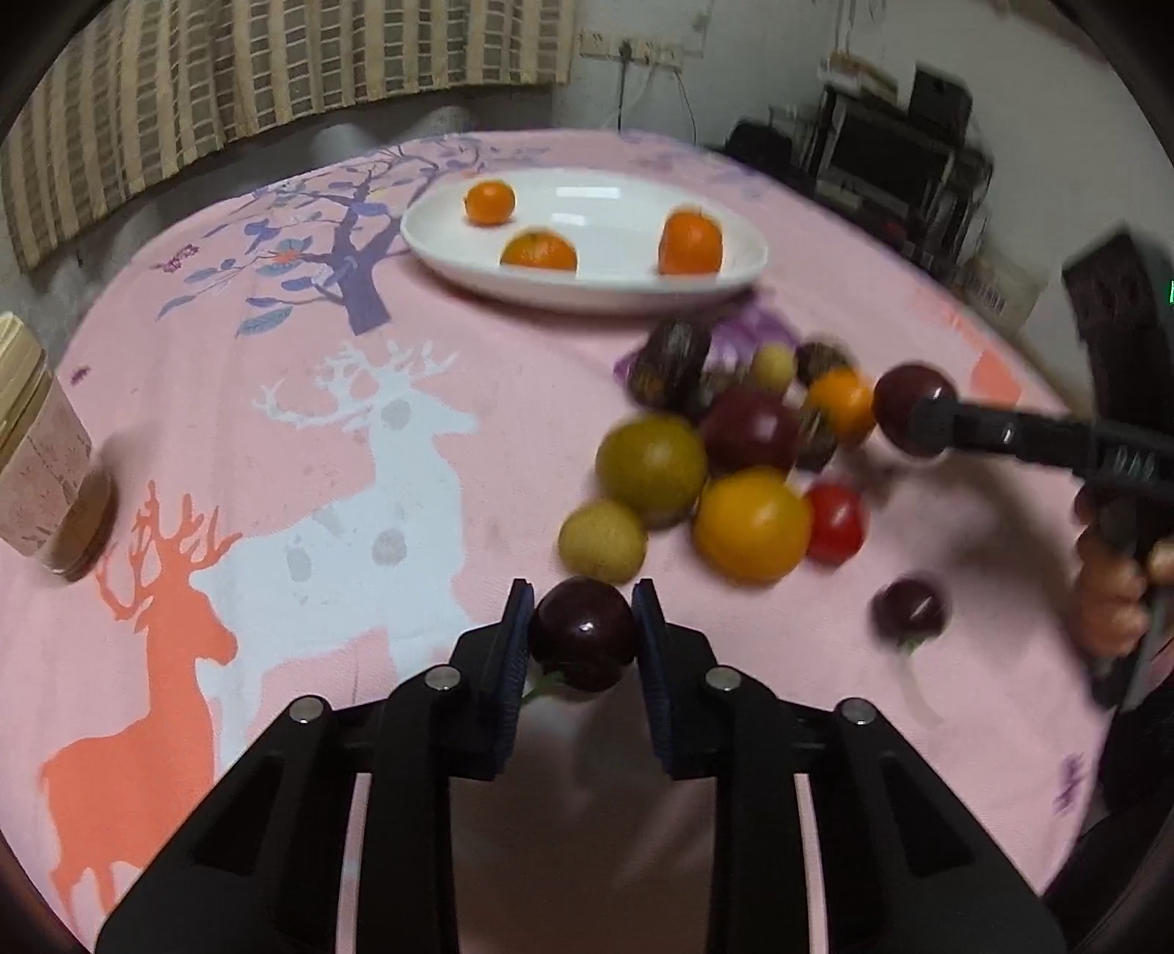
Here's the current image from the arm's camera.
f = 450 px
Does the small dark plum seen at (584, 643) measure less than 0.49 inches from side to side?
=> No
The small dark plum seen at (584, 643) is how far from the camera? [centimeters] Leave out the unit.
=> 10.1
